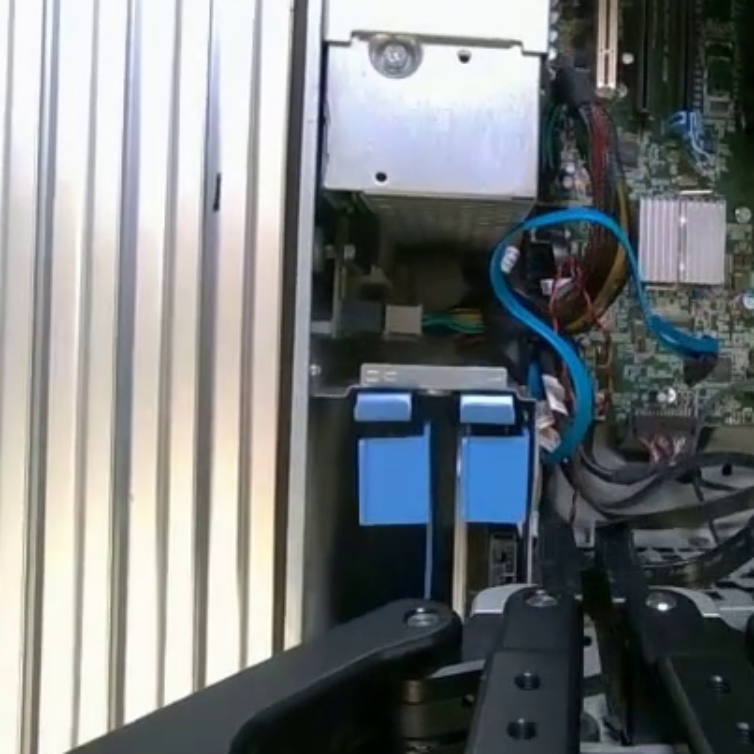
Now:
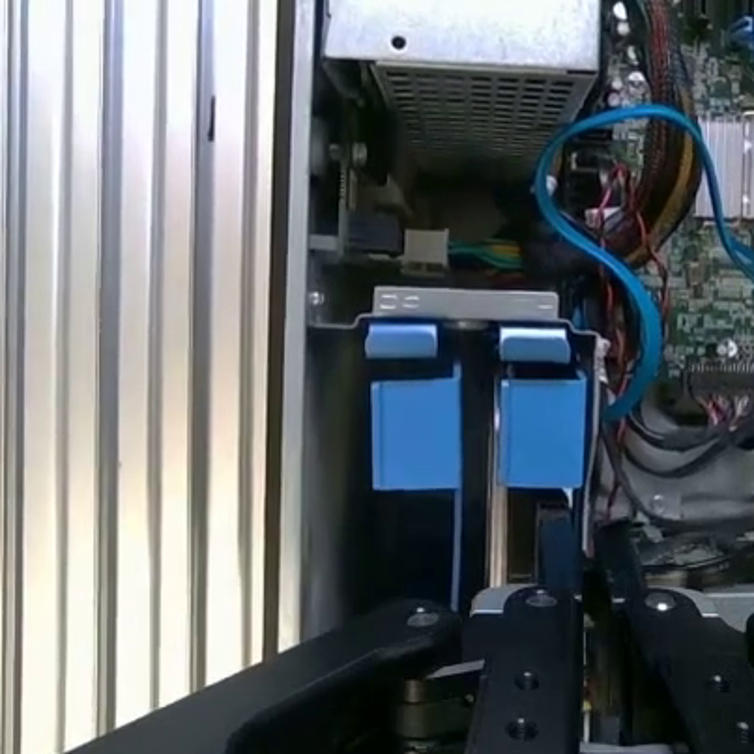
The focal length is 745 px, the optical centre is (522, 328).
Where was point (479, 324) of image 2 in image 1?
[445, 392]
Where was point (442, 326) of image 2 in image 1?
[415, 394]
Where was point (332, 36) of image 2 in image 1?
[329, 171]
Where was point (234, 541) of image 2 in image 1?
[234, 566]
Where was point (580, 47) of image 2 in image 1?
[522, 180]
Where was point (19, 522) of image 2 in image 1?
[42, 550]
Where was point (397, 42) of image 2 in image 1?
[380, 176]
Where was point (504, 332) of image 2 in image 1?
[464, 399]
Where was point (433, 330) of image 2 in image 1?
[407, 398]
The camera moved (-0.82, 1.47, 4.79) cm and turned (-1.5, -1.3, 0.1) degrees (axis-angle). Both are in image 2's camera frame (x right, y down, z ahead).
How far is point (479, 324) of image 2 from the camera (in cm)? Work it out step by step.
Same point in image 1: (445, 392)
Lens distortion: small
Corrected for the turn = (445, 392) rotated by (1.5, 1.3, -0.1) degrees = (462, 372)
Disparity in y = 372 − 324 = 48 px
Pixels from centre = 372 − 328 = 44 px
Depth = (focal length × move down − pixels from centre × move ahead) / disparity = (745 × 1.47 − 44 × 4.79) / 48 = (1095.15 − 210.76) / 48 = 884.39 / 48 = 18.4 cm
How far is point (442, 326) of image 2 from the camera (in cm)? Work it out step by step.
Same point in image 1: (415, 394)
Lens distortion: small
Corrected for the turn = (415, 394) rotated by (1.5, 1.3, -0.1) degrees = (432, 374)
Disparity in y = 374 − 326 = 48 px
Pixels from centre = 374 − 328 = 46 px
Depth = (focal length × move down − pixels from centre × move ahead) / disparity = (745 × 1.47 − 46 × 4.79) / 48 = (1095.15 − 220.34) / 48 = 874.81 / 48 = 18.2 cm
